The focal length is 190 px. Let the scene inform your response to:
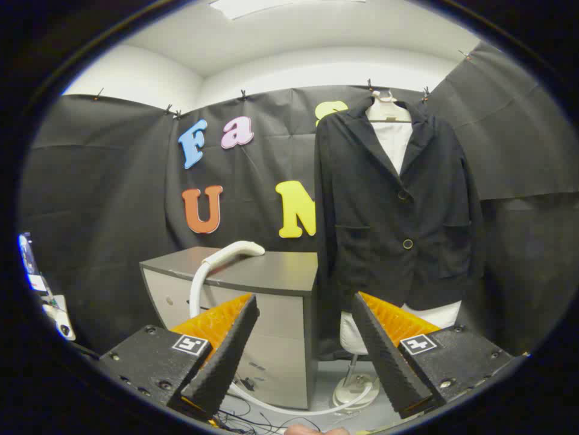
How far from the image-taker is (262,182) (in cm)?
97.5

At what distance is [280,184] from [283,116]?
454 millimetres

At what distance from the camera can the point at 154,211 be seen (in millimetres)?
953

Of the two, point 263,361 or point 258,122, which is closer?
point 263,361

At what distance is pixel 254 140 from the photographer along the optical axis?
0.971m

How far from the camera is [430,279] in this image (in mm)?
330

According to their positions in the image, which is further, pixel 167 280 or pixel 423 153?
pixel 167 280

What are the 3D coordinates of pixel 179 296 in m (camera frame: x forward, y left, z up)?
(0.420, 0.305, -0.240)

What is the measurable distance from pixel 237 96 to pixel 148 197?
887mm

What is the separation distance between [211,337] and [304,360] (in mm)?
482

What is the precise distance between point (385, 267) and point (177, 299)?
1.794ft

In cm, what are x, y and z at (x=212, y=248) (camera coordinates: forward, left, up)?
(73.5, 31.3, -14.1)

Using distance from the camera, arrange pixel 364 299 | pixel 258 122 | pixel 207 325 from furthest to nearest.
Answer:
pixel 258 122, pixel 364 299, pixel 207 325

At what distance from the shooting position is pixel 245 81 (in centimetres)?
97.1

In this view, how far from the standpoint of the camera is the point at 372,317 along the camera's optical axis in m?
0.096

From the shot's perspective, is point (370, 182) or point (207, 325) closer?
point (207, 325)

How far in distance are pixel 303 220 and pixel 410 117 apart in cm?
69.1

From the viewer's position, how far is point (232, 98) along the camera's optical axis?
0.987m

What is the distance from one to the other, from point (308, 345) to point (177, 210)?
1.068 meters

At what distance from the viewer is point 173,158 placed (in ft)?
3.313

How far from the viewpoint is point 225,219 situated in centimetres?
102.7

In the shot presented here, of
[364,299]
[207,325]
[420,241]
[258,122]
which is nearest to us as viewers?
[207,325]

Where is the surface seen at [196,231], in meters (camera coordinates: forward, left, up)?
(1.060, 0.552, -0.088)
